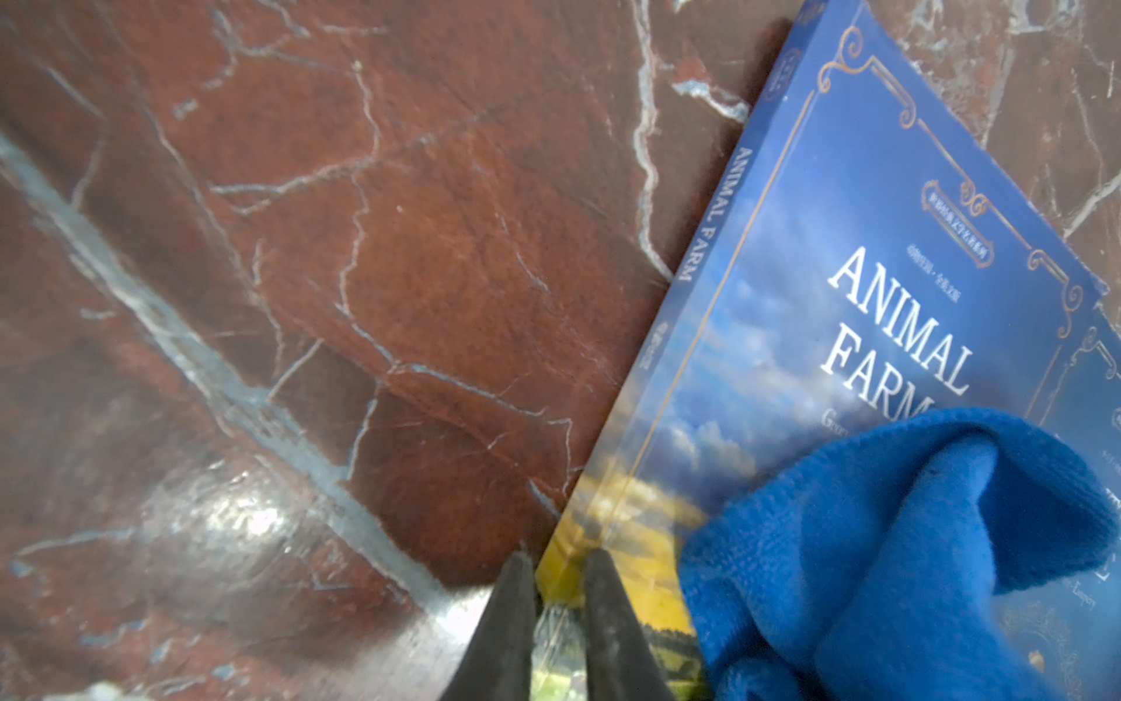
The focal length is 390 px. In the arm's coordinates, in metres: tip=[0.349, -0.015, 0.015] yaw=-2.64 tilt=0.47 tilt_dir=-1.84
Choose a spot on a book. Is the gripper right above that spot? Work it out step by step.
Book: at (877, 290)
Going straight down, the gripper lands at: (558, 569)
Offset right in the image ≈ 0.096 m
Offset up in the image ≈ 0.063 m
Image right, in the arm's axes = (cos(yaw), sin(yaw)) = (cos(-2.64), sin(-2.64)) = (-0.877, -0.481)
Image up, in the arm's axes = (-sin(yaw), cos(yaw)) = (0.481, -0.877)
Move = offset right × image right + offset up × image up = 0.096 × (-0.877, -0.481) + 0.063 × (0.481, -0.877) = (-0.054, -0.101) m
Goal = tip + move = (0.349, -0.015) + (-0.054, -0.101) = (0.295, -0.116) m
Distance to move = √((-0.054)² + (-0.101)²) = 0.115 m
Lined up (within 0.02 m)? 0.115 ≥ 0.02, so no
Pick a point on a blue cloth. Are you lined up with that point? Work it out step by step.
Blue cloth: at (947, 541)
Going straight down, the gripper lands at: (558, 569)
Offset right in the image ≈ 0.098 m
Offset up in the image ≈ 0.002 m
Image right, in the arm's axes = (cos(yaw), sin(yaw)) = (cos(-2.64), sin(-2.64)) = (-0.877, -0.481)
Image up, in the arm's axes = (-sin(yaw), cos(yaw)) = (0.481, -0.877)
Move = offset right × image right + offset up × image up = 0.098 × (-0.877, -0.481) + 0.002 × (0.481, -0.877) = (-0.085, -0.049) m
Goal = tip + move = (0.349, -0.015) + (-0.085, -0.049) = (0.264, -0.064) m
Distance to move = √((-0.085)² + (-0.049)²) = 0.098 m
Lined up (within 0.02 m)? 0.098 ≥ 0.02, so no
